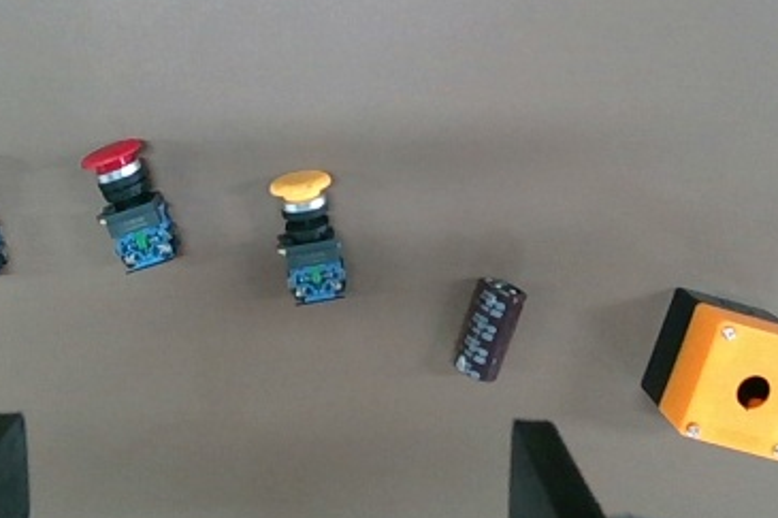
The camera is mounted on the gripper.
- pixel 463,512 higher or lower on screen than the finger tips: Lower.
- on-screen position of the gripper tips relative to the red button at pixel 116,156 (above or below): Below.
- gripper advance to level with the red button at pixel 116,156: 34.3 cm.
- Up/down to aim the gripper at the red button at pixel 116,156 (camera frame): Up.
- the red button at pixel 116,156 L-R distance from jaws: 11.7 cm to the left.
